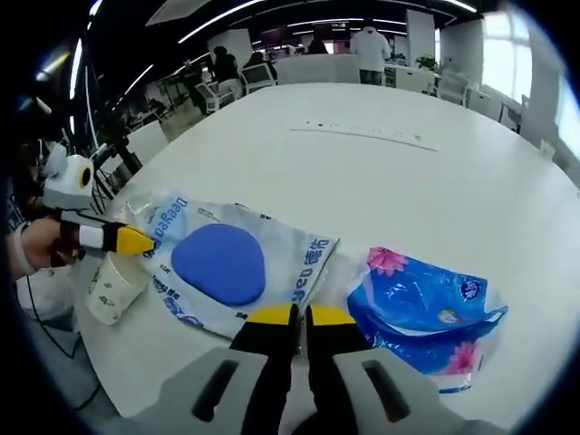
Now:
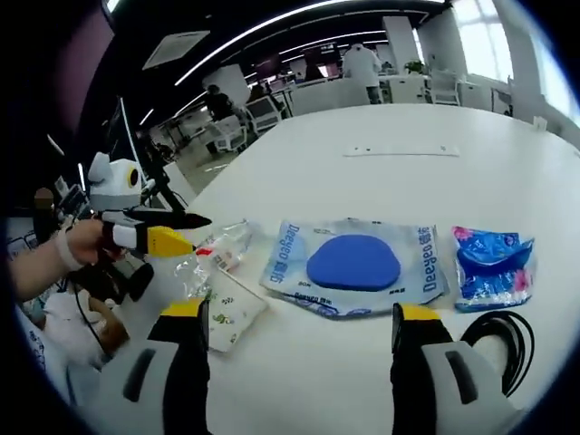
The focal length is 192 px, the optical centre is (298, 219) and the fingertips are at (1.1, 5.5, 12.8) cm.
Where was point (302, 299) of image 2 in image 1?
[157, 283]
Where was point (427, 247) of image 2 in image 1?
[306, 272]
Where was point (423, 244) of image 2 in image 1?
[307, 265]
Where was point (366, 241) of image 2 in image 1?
[241, 238]
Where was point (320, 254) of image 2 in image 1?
[191, 239]
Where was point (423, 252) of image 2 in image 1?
[299, 277]
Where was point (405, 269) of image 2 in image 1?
[270, 292]
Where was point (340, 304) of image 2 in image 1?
[186, 303]
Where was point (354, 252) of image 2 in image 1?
[220, 248]
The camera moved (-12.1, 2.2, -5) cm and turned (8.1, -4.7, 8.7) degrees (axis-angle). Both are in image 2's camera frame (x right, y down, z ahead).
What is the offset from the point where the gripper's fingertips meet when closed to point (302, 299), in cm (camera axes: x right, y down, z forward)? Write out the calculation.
Match in image 1: (157, 283)
Lens distortion: too large to triangulate
Estimated depth ≈ 20.2 cm
Right of the camera ≈ 0.4 cm
Down from the camera ≈ 9.0 cm
Offset = (right, down, depth) - fingertips = (0.4, 9.0, 20.2) - (1.1, 5.5, 12.8) = (-0.7, 3.5, 7.4) cm
Between the fingers? no
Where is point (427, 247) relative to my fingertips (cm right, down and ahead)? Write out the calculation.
Match in image 1: (306, 272)
Lens distortion: too large to triangulate
Estimated depth ≈ 18.0 cm
Right of the camera ≈ 14.6 cm
Down from the camera ≈ 3.2 cm
Offset = (right, down, depth) - fingertips = (14.6, 3.2, 18.0) - (1.1, 5.5, 12.8) = (13.5, -2.3, 5.2) cm
Between the fingers? no
